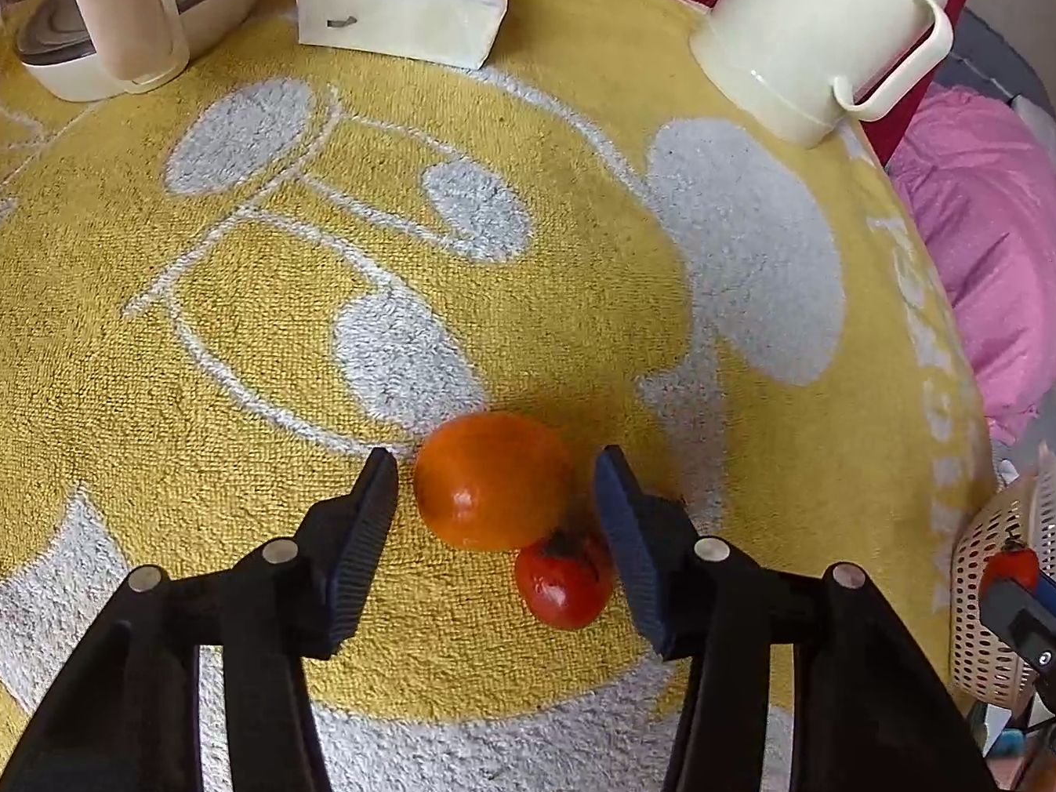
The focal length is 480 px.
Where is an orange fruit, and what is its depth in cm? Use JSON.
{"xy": [493, 476], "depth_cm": 10.8}
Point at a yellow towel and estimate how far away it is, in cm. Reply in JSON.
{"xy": [154, 324], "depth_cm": 12.5}
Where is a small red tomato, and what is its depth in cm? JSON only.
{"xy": [563, 575], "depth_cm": 11.2}
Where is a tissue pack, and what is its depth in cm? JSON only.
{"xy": [441, 5], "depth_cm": 17.3}
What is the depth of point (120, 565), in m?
0.098
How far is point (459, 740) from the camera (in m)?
0.104
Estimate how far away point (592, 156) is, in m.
0.198
